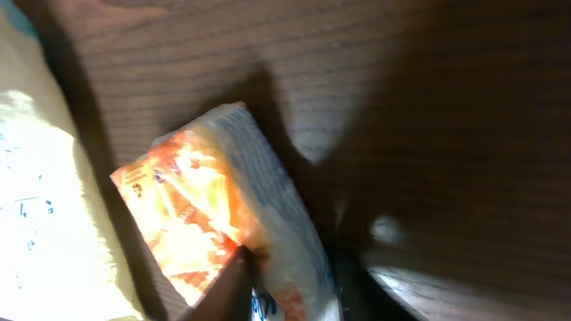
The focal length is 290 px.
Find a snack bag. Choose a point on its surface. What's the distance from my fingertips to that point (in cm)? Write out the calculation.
Where the fingertips would meet: pixel (282, 265), depth ≈ 9.5 cm
Snack bag: pixel (209, 193), depth ≈ 8.0 cm
Ahead = object depth − fingertip depth = 8.0 − 9.5 = -1.5 cm
Right of the fingertips ≈ -2.0 cm
Down from the fingertips ≈ -2.5 cm
Total distance = √(ahead² + right² + down²) = √((-1.5)² + (-2.0)² + (-2.5)²) = 3.5 cm
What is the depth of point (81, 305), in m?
0.138
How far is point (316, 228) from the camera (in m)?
0.098
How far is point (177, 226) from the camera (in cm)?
9.0
